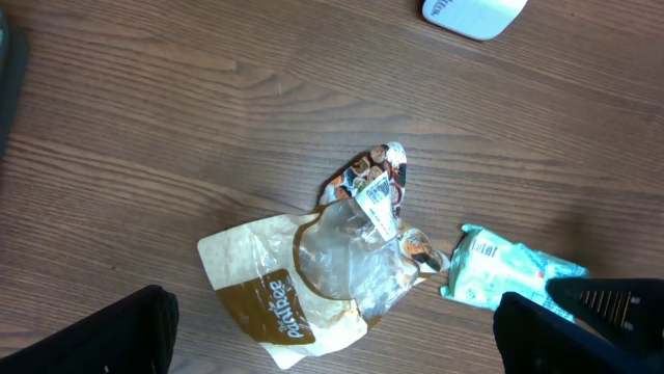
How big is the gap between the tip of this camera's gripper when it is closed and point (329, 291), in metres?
0.190

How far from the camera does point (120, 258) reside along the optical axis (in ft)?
1.000

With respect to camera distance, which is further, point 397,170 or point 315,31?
point 315,31

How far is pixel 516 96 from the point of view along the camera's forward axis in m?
0.377

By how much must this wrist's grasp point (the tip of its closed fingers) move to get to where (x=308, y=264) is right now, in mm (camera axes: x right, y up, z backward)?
(-21, -30, -189)

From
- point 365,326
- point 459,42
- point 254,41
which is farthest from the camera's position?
point 459,42

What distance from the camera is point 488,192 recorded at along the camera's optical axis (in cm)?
36.3

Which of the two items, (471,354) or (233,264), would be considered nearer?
(233,264)

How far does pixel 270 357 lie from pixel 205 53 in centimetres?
29.9

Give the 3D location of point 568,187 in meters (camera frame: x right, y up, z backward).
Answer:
(0.265, 0.001, -0.379)

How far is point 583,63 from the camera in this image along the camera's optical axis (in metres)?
0.395

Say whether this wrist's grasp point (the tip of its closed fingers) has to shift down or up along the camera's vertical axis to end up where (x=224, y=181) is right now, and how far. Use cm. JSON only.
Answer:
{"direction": "up", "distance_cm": 4.0}

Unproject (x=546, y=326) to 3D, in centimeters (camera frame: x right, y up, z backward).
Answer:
(4.7, -3.1, -7.4)

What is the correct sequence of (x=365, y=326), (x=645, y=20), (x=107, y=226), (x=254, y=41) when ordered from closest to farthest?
(x=365, y=326)
(x=107, y=226)
(x=254, y=41)
(x=645, y=20)

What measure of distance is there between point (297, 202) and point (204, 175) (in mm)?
91

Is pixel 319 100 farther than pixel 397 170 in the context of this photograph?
Yes

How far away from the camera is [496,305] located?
340 millimetres

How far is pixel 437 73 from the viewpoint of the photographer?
1.195ft

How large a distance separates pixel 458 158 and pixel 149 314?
335 millimetres

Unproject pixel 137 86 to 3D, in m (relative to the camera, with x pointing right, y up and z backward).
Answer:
(-0.186, 0.096, -0.317)

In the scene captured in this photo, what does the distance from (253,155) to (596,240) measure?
1.283 feet

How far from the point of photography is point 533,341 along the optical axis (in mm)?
78

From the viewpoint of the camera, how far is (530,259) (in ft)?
1.118

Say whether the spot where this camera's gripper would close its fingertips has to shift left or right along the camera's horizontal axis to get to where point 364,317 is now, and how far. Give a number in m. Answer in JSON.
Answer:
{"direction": "right", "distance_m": 0.026}

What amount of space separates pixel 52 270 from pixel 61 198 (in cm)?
6.4

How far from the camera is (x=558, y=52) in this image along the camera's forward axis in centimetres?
39.0

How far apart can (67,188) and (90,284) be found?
8.9cm
